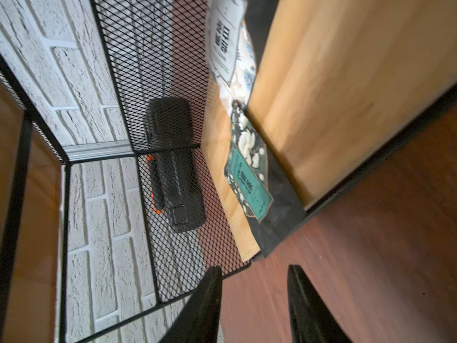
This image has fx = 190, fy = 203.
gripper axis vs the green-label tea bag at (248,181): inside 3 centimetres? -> yes
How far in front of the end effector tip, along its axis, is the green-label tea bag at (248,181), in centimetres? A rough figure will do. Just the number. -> 6
